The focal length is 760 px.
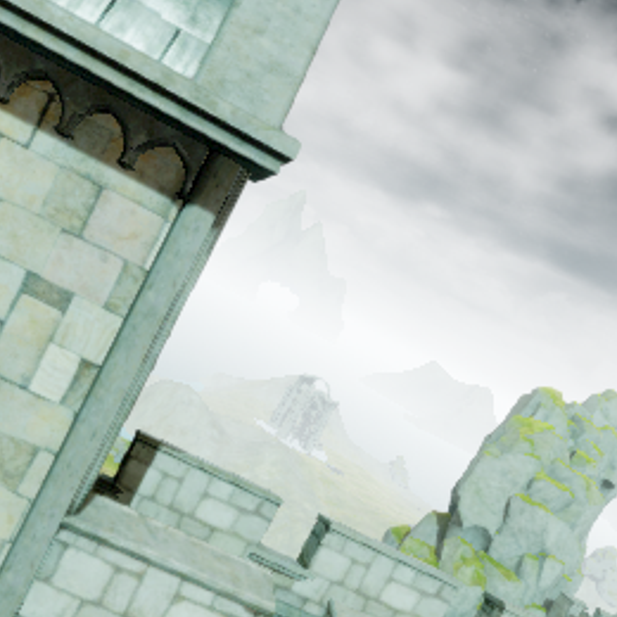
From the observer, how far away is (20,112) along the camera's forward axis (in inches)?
242

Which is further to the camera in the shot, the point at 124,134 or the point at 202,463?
the point at 202,463

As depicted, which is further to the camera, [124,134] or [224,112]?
[124,134]

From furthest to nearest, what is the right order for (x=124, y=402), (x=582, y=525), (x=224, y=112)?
(x=582, y=525) → (x=124, y=402) → (x=224, y=112)

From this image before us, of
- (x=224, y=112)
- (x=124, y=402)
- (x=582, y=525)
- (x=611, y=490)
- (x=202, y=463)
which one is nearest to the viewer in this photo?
(x=224, y=112)

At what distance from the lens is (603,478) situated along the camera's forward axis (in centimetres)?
6401

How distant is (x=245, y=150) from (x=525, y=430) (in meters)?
49.0

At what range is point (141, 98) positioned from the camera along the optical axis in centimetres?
568

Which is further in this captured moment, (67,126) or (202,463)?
(202,463)

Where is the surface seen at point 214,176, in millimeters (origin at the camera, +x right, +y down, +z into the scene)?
(-822, -1099, 6460)

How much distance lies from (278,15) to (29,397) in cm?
382

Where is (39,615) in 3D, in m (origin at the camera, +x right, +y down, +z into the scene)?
(-2.49, 2.83, 6.60)

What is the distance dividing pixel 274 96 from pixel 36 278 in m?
2.48

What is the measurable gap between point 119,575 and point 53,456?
128 centimetres

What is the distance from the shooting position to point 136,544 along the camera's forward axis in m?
6.75

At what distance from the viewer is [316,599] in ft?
35.3

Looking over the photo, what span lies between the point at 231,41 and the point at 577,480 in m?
47.8

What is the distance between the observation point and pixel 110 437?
6.61 metres

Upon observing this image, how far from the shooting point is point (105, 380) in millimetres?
6446

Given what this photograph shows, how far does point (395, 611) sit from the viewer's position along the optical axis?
36.2ft

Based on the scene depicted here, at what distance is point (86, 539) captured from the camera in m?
6.62

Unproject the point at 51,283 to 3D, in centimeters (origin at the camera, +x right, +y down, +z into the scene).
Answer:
(-222, -20, 633)

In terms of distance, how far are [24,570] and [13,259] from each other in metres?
2.77
